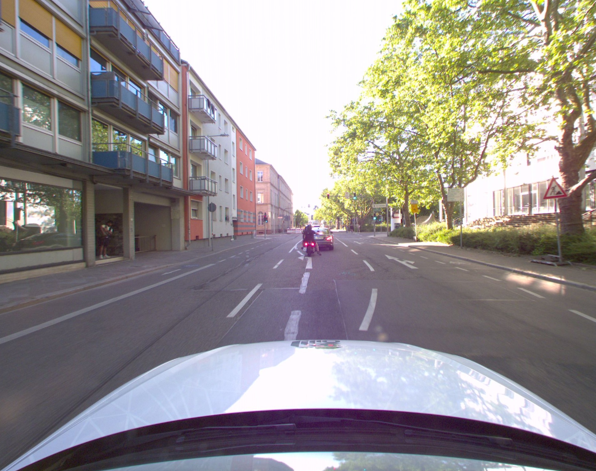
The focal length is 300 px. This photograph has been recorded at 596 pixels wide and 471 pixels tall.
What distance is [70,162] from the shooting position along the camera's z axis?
9881 millimetres

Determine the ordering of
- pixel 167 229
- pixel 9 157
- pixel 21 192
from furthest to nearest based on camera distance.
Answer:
pixel 167 229, pixel 21 192, pixel 9 157

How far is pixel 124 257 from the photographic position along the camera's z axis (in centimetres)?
1452

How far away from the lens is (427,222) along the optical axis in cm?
2689

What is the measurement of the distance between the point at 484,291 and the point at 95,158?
548 inches

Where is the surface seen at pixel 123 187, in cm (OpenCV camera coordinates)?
(-795, -219, 1415)

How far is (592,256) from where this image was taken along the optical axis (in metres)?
9.10

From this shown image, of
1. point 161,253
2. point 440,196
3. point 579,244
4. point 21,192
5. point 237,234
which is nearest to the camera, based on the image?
point 579,244

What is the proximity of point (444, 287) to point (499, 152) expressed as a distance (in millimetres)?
8608

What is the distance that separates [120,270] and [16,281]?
2.83 meters

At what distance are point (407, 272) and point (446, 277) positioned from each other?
1.27 m

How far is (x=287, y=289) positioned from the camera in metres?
7.34

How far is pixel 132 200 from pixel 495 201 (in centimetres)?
3843

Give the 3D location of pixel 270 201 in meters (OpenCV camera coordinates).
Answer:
(-5.16, -6.66, 59.36)

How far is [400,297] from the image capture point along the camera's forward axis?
6371mm

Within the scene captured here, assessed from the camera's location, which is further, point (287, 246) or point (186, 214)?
point (287, 246)

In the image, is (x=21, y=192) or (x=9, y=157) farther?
(x=21, y=192)

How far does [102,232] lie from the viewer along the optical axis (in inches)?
522

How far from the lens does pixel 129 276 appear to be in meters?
10.5

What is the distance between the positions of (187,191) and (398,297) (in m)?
15.6

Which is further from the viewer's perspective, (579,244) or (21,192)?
(21,192)

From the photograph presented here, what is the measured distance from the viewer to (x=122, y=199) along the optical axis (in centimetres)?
1443

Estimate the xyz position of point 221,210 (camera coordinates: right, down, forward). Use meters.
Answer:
(-6.89, -2.32, 27.82)
